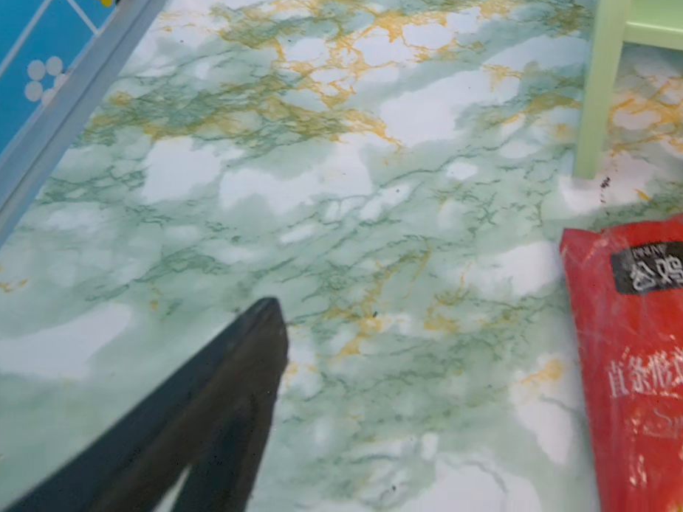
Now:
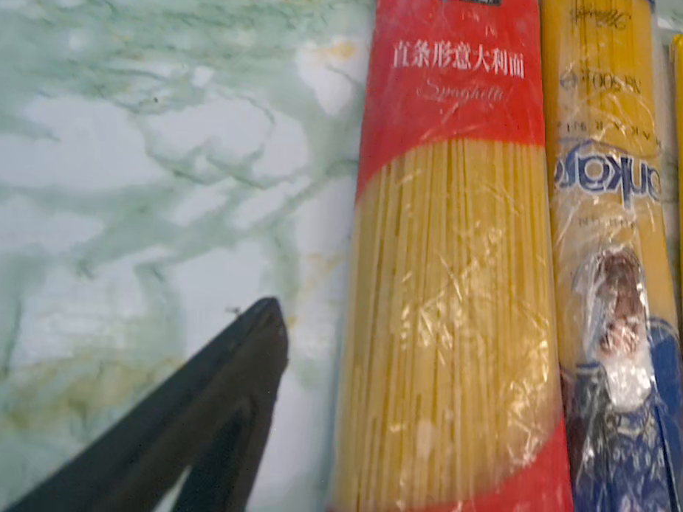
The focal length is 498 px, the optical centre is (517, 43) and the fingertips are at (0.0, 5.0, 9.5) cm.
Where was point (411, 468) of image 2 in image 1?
out of view
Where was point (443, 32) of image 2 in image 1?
[653, 338]
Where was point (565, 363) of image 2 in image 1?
out of view
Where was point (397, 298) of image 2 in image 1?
out of view
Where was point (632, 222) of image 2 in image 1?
out of view
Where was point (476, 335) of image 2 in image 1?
out of view
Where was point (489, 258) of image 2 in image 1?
out of view
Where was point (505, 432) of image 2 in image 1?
out of view
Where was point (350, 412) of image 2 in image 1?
out of view
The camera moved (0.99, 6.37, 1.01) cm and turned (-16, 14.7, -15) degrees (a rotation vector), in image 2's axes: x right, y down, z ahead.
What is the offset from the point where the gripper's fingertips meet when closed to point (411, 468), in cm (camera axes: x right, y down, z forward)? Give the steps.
Match in image 1: out of view, so can't triangulate
Depth ≈ 15.9 cm
Right of the camera ≈ -3.5 cm
Down from the camera ≈ 12.8 cm
From the fingertips = (right, down, depth) - fingertips = (-3.5, 12.8, 15.9) - (0.0, 5.0, 9.5) = (-3.5, 7.8, 6.4) cm
Would closing now pinch that exact spot? no
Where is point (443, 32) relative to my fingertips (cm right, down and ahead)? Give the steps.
Match in image 1: (653, 338)
Lens distortion: small, but non-square pixels can throw off triangulation
Depth ≈ 23.3 cm
Right of the camera = (x - centre x) · depth / focal length = (443 - 517) · 23.3 / 498 = -3.5 cm
Down from the camera = (y - centre y) · depth / focal length = (32 - 43) · 23.3 / 498 = -0.5 cm
From the fingertips = (right, down, depth) - fingertips = (-3.5, -0.5, 23.3) - (0.0, 5.0, 9.5) = (-3.5, -5.5, 13.8) cm
Would closing now pinch that exact spot? no
